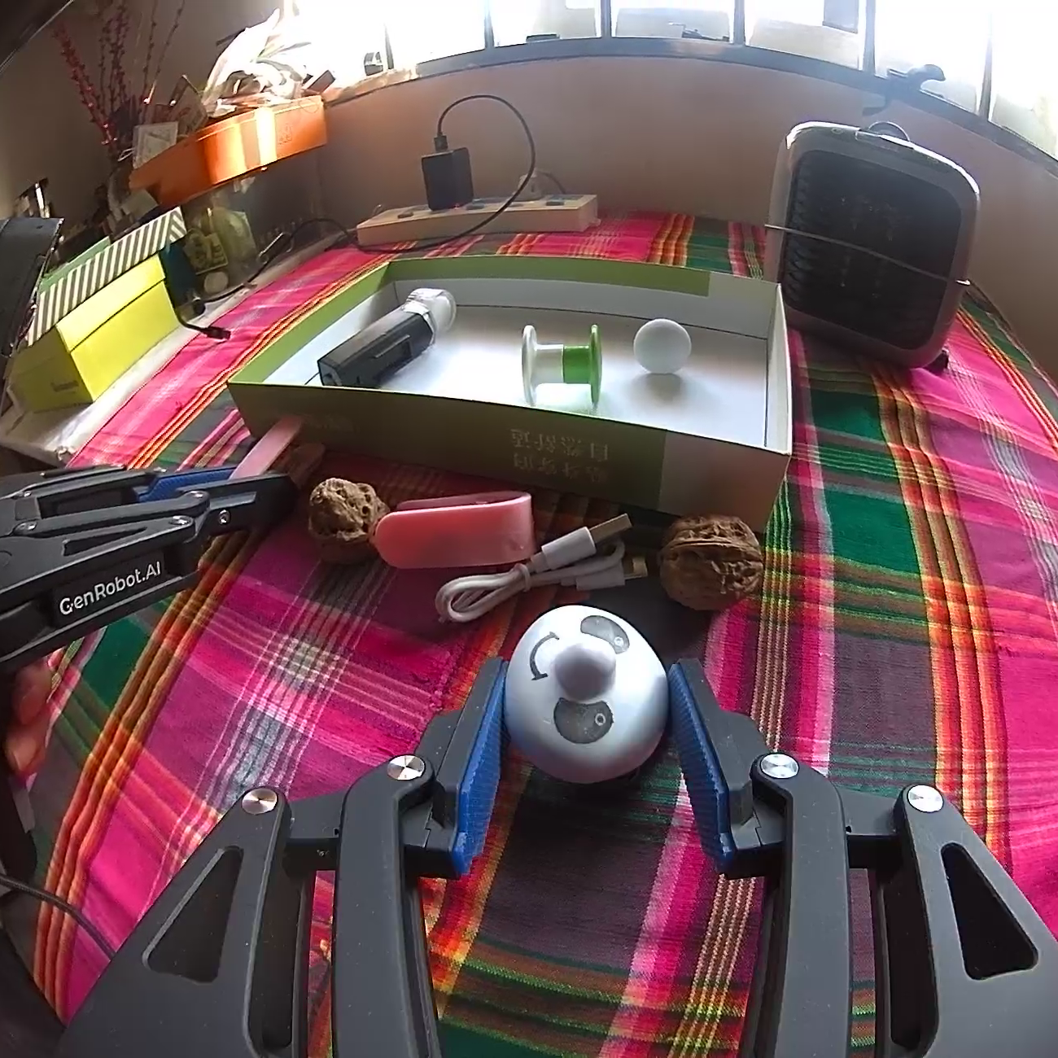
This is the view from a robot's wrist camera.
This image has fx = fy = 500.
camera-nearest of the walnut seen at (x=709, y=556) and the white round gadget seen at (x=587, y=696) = The white round gadget
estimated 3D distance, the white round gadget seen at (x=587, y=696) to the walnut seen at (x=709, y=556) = 5.2 centimetres
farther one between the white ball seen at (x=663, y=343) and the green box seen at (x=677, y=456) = The white ball
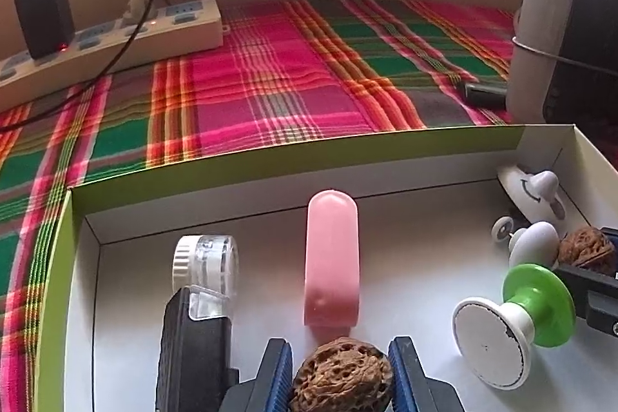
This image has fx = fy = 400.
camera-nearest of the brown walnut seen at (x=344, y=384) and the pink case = The brown walnut
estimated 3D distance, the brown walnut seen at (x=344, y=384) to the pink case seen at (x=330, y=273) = 3.9 centimetres
